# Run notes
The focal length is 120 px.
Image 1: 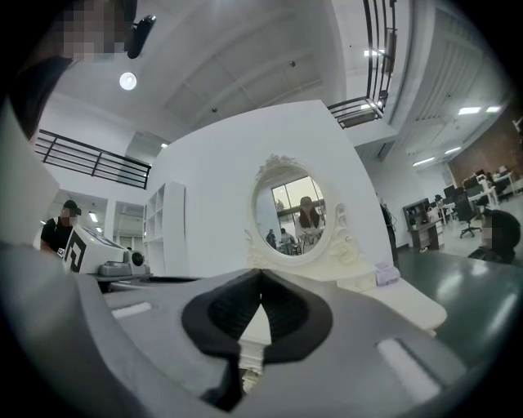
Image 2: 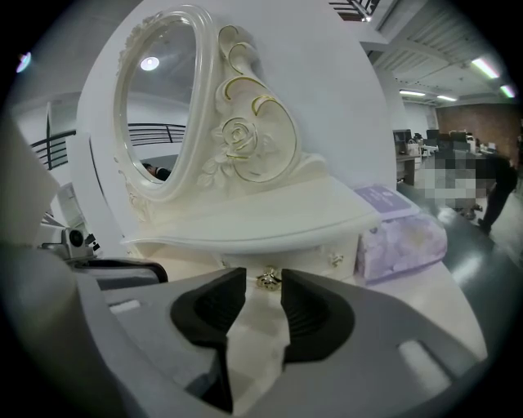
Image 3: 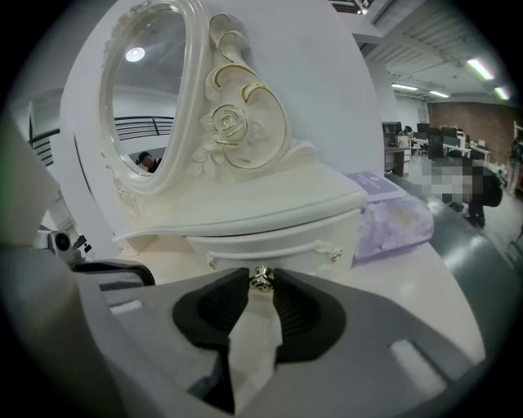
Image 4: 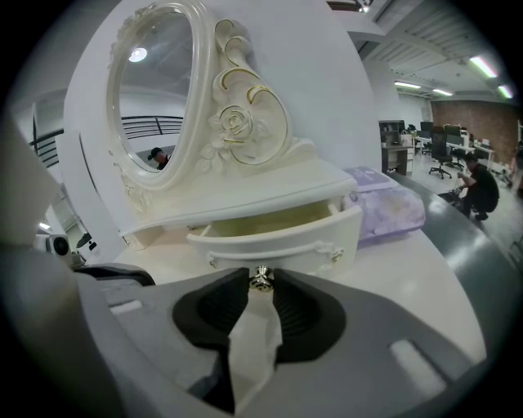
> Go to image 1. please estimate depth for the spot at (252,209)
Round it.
85cm.
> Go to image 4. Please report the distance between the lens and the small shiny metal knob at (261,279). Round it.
Depth: 10cm.
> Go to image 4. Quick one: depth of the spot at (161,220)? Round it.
Looks like 20cm.
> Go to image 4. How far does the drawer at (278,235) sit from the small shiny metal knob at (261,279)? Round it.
Estimated: 4cm.
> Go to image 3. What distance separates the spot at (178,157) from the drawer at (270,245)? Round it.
I get 25cm.
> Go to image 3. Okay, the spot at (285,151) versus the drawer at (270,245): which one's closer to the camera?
The drawer at (270,245), it seems.
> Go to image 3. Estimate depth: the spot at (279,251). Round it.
I'd say 10cm.
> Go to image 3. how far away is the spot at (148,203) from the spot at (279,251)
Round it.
Approximately 44cm.
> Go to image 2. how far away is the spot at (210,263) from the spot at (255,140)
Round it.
Just about 24cm.
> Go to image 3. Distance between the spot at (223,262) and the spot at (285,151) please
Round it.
~18cm
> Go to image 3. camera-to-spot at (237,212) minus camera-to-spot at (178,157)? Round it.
Just about -10cm.
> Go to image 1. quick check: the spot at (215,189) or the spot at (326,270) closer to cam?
Going with the spot at (326,270).
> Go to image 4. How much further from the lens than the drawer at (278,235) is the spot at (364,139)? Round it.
Looks like 8cm.
